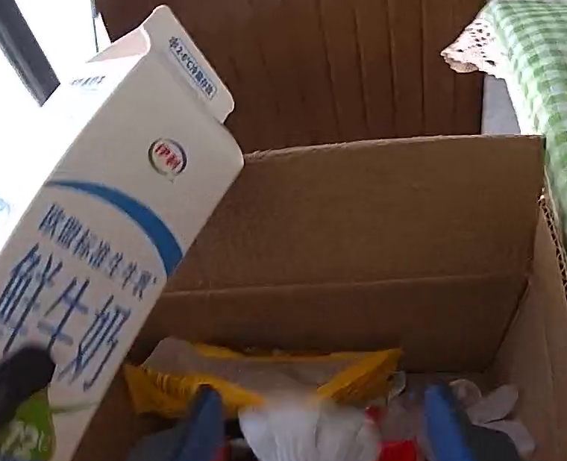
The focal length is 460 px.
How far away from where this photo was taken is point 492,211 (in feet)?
0.698

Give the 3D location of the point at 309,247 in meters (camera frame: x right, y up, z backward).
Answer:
(0.014, -0.009, -0.248)

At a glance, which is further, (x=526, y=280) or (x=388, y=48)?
(x=388, y=48)

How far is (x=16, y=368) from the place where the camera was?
0.122 meters

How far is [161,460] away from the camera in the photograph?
8.1 cm

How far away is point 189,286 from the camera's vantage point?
27.7 cm

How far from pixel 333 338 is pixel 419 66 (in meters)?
0.272

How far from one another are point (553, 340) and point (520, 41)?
0.174m

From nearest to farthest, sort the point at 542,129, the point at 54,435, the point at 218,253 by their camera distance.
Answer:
the point at 54,435, the point at 542,129, the point at 218,253

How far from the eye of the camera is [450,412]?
0.308 ft

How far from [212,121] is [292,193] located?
7.2 centimetres

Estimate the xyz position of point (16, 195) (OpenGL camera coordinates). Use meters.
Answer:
(-0.092, 0.014, -0.138)

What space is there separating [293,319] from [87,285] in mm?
171

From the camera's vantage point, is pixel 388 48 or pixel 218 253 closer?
pixel 218 253

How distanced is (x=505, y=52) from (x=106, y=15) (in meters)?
0.371

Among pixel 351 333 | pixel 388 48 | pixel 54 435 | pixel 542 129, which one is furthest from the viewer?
pixel 388 48

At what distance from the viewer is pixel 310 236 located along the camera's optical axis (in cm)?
24.5

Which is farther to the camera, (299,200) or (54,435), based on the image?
(299,200)

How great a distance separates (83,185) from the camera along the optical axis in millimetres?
138

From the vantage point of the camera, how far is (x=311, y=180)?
228 mm

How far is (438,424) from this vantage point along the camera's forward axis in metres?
0.099

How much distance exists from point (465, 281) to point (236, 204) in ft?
0.434

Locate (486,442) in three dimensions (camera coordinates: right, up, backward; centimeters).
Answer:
(4.1, -4.3, -8.1)
